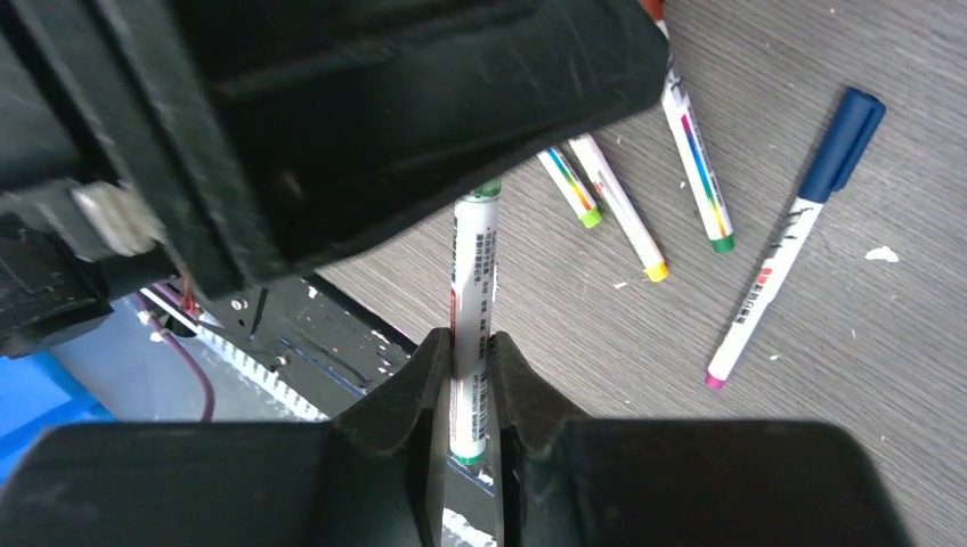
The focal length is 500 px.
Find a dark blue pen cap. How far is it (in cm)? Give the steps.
Location: (861, 111)
Edge pixels: (824, 140), (858, 157)
Size in pixels = sqrt((858 - 824)^2 + (157 - 140)^2) = 38 px
True size ≈ 1.3 cm
Distance from the camera = focal length * true size / size in pixels = 500 * 1.3 / 38 = 17.1 cm
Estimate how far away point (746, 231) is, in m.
0.216
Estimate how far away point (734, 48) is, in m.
0.191
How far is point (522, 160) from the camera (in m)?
0.082
